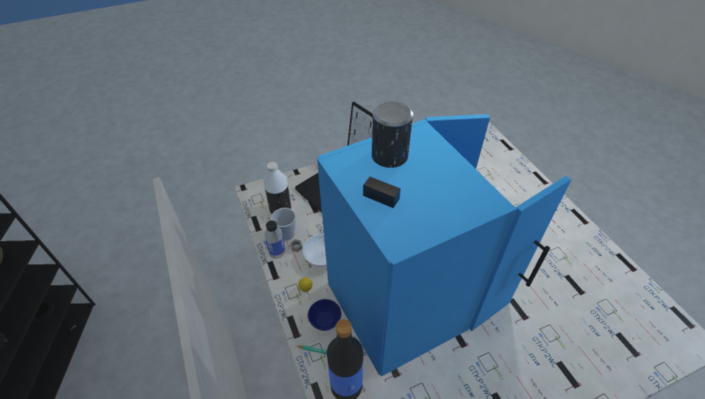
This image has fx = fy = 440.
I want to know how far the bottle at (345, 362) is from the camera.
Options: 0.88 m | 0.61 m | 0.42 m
0.88 m

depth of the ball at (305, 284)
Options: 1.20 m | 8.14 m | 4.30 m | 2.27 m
1.20 m

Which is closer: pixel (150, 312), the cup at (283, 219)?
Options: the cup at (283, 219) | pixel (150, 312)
the cup at (283, 219)

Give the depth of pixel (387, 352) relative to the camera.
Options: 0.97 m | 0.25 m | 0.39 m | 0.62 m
0.97 m

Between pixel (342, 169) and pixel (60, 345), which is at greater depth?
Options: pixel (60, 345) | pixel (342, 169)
pixel (60, 345)

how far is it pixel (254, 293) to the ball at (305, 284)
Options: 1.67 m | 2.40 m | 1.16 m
1.16 m

